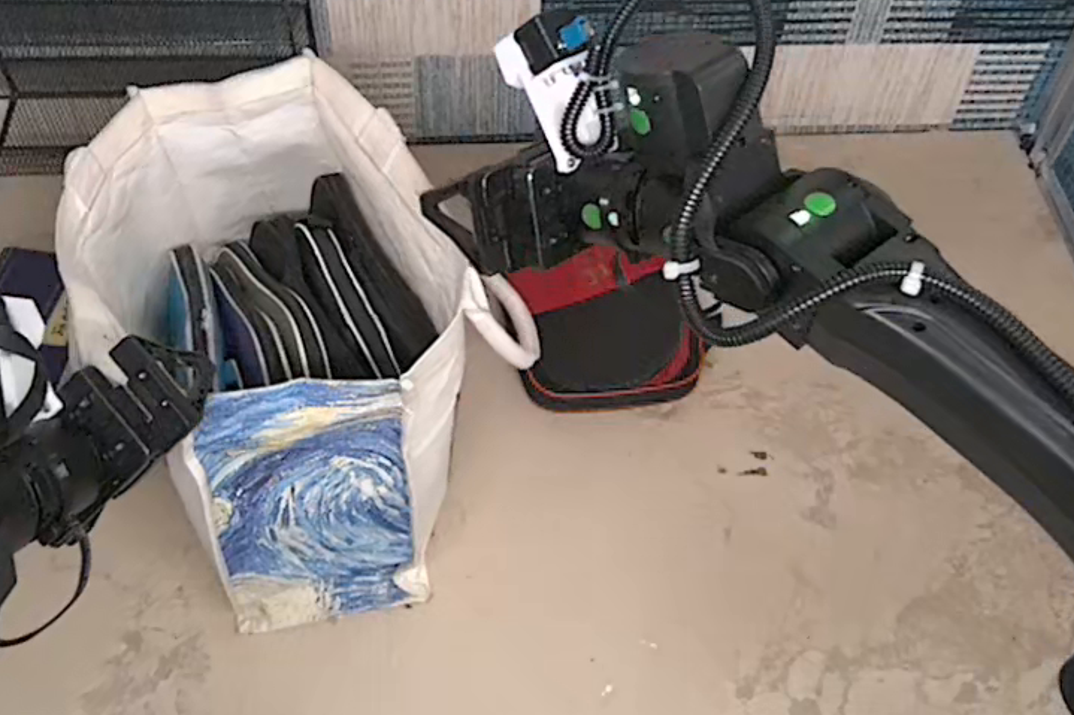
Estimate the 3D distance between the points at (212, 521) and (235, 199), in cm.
30.7
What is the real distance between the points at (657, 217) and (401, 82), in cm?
62.8
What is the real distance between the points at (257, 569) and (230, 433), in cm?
16.9
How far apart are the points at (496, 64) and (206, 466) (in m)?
0.323
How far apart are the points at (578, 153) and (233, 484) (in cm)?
32.9
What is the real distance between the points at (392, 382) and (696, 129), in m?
0.252
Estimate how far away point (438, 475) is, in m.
0.824
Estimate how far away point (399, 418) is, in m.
0.741
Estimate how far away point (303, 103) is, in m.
0.919
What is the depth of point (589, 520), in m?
0.950
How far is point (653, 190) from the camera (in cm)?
64.4
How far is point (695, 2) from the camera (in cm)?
113.7
